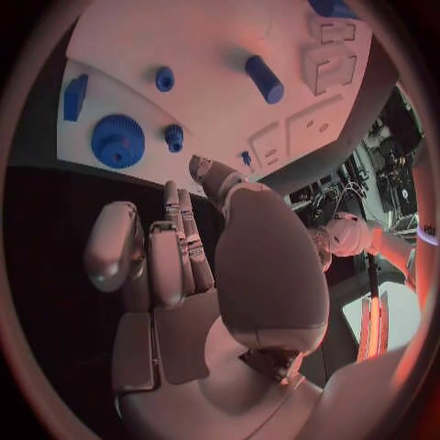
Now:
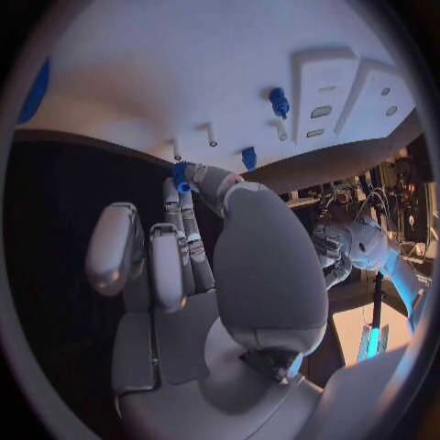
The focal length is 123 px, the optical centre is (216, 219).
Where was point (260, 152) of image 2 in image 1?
[243, 179]
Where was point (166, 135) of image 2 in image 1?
[190, 180]
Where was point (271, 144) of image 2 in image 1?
[249, 173]
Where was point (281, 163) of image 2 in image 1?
[260, 182]
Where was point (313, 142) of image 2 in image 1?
[275, 165]
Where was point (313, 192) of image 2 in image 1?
[304, 195]
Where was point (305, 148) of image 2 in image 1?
[272, 169]
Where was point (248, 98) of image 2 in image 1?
[231, 158]
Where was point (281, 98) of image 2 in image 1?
[246, 155]
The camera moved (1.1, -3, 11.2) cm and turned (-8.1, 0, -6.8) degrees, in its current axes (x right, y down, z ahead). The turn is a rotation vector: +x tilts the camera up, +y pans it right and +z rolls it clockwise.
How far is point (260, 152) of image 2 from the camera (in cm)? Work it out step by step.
Match in image 1: (243, 179)
Lens distortion: too large to triangulate
Depth ≈ 17.4 cm
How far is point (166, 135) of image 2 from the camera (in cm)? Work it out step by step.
Match in image 1: (190, 180)
Lens distortion: too large to triangulate
Depth ≈ 10.9 cm
